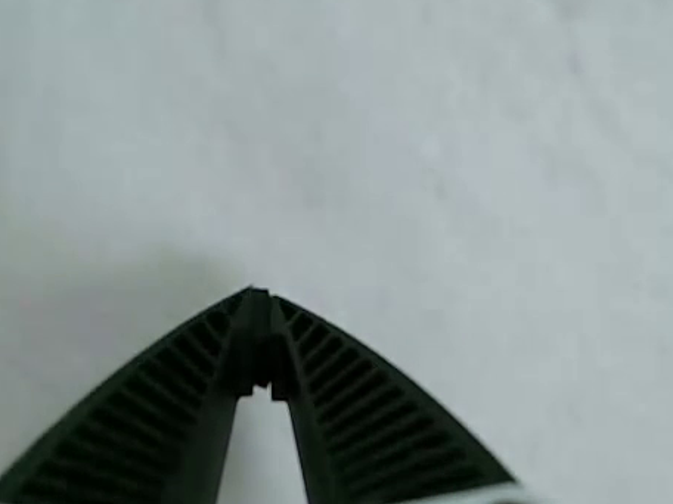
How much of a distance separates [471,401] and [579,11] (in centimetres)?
9.0

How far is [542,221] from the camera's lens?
146 mm

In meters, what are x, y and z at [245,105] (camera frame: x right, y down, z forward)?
(-0.021, -0.033, 0.149)

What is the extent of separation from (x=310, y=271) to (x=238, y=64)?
0.05 metres

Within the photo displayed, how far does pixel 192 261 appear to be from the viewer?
0.478 ft

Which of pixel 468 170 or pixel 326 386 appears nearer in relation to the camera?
pixel 326 386

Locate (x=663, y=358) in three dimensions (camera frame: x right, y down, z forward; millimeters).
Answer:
(68, 22, 144)

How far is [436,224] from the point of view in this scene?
0.15 meters

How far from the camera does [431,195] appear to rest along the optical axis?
0.482ft

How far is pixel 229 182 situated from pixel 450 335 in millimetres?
59

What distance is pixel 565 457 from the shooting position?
14.2cm

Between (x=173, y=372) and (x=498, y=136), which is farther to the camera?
(x=498, y=136)

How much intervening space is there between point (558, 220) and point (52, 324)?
112mm

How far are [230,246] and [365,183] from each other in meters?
0.03

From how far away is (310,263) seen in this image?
146 millimetres

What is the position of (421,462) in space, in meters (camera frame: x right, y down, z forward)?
(0.011, 0.027, 0.088)

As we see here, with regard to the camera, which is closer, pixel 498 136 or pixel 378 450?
pixel 378 450

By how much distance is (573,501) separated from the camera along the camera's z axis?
14.1 cm

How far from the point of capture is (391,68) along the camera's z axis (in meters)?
0.15

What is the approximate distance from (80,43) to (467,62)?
0.09 meters

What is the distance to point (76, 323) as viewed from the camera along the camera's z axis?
144 millimetres
